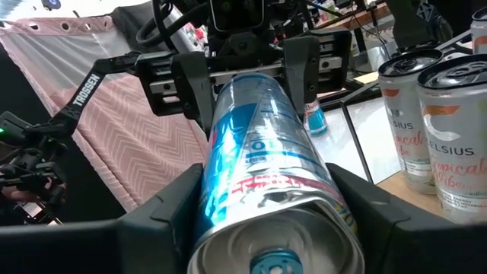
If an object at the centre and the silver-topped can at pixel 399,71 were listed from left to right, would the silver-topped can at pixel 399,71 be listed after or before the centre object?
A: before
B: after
B
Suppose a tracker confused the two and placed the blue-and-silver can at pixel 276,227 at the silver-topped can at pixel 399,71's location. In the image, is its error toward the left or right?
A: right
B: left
A
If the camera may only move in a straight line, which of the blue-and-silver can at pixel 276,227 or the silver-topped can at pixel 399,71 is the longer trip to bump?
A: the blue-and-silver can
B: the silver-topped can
B
